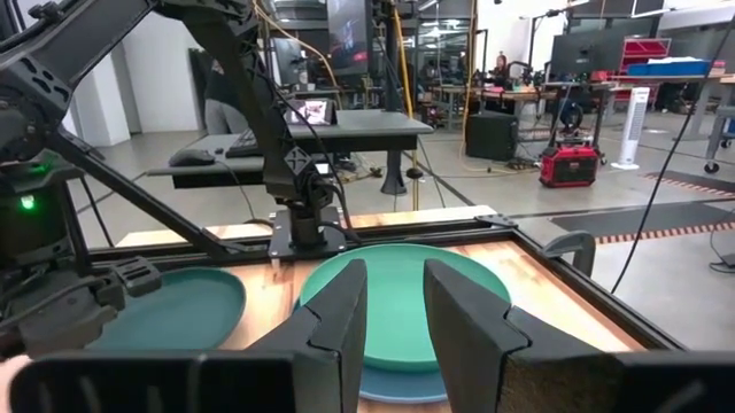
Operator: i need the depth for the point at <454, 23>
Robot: 491.2 cm
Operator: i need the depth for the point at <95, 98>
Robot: 457.0 cm
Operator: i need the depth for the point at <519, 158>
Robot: 412.3 cm
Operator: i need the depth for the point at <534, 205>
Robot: 301.6 cm
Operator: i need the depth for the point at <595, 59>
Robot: 360.3 cm
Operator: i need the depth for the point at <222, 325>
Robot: 43.9 cm
